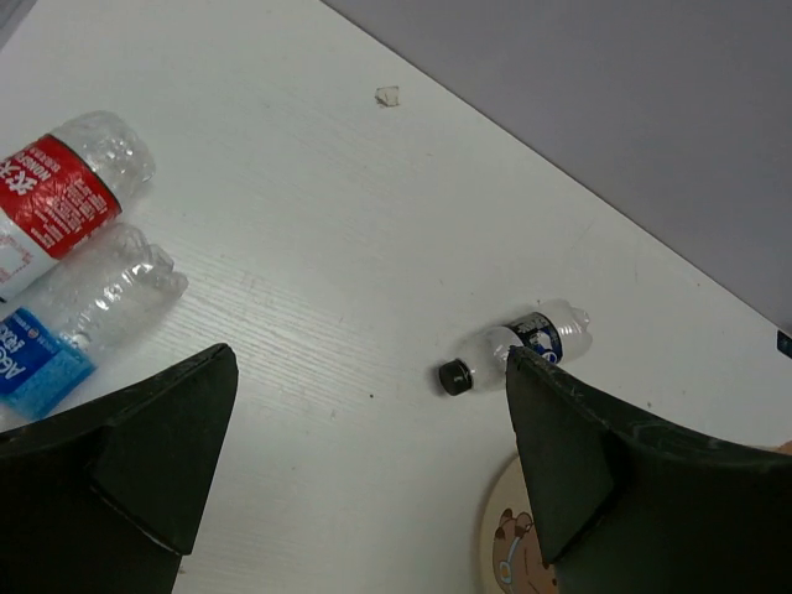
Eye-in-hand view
> In terms of the image's left and right, which way does the blue-label bottle @ 74,322 go to reach the small black-capped bottle @ 493,350?
right
> Answer right or left: where is the red-label bottle @ 62,204 relative to the small black-capped bottle @ 493,350 in the photo?
left
> If the blue-label bottle @ 74,322 is the reference, is the small black-capped bottle @ 493,350 farther from the camera or closer?
farther
